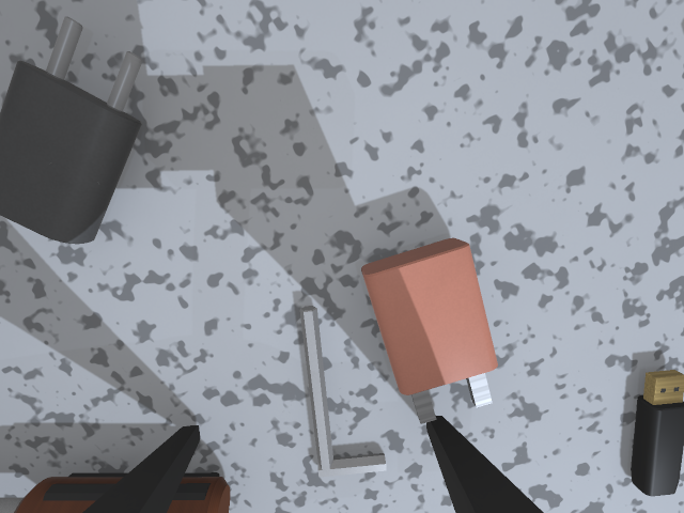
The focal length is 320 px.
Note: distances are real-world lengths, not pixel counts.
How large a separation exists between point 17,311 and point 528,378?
0.201 m

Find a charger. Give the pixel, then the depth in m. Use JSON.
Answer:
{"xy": [433, 321], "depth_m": 0.108}

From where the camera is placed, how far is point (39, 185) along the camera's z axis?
0.097 metres

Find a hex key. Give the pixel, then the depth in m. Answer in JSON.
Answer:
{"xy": [322, 408], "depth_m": 0.126}

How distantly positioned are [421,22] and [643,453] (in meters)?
0.188

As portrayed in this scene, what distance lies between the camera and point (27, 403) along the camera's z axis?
129 mm

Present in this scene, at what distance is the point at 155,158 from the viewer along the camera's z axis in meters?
0.112

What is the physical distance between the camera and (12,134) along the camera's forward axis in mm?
94

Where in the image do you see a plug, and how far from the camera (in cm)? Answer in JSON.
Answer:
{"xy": [63, 144], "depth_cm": 9.5}

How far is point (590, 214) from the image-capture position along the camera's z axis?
120 mm

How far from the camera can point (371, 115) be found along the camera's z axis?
0.365ft

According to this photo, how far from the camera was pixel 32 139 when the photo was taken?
0.309 feet

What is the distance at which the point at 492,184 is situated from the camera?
0.117 metres

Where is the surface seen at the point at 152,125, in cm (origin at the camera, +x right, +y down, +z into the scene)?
(-6.5, -4.5, 11.0)

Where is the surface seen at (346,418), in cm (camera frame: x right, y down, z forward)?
(0.2, 6.7, 13.4)
